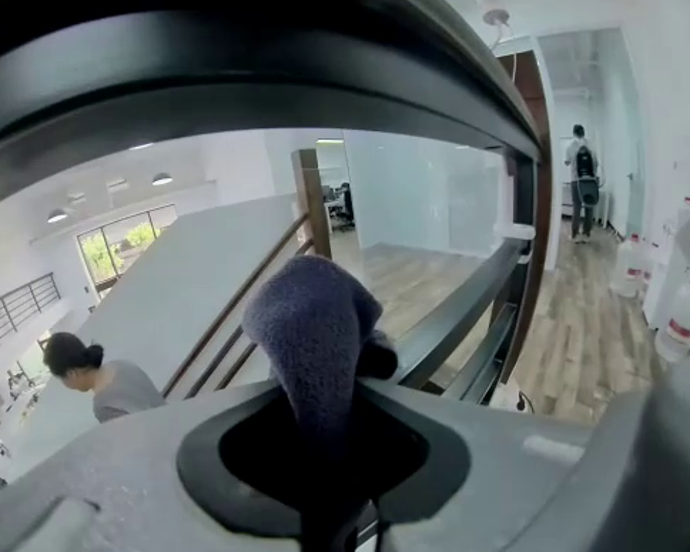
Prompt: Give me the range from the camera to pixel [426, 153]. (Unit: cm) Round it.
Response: 227 centimetres

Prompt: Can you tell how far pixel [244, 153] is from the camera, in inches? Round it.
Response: 107 inches

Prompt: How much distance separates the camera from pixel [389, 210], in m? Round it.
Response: 2.96 metres

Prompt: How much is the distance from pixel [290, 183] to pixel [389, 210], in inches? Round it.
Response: 56 inches

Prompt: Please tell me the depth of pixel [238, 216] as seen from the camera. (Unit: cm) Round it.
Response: 136 centimetres

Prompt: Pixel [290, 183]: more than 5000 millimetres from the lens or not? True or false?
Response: False

